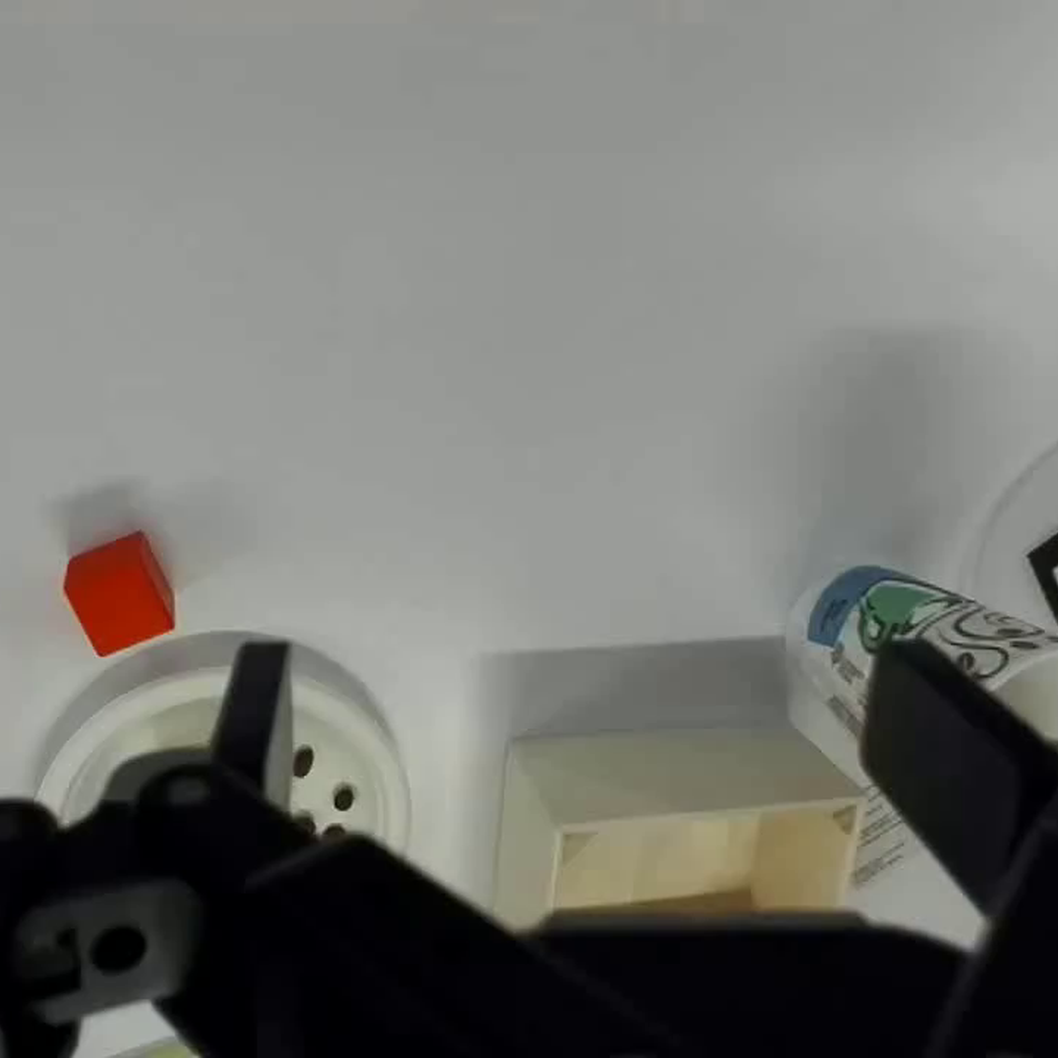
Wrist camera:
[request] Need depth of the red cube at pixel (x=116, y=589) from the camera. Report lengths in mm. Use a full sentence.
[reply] In camera coordinates, the red cube at pixel (x=116, y=589) has a depth of 371 mm.
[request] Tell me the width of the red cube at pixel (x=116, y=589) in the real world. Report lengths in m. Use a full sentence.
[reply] Side to side, the width of the red cube at pixel (x=116, y=589) is about 0.032 m.
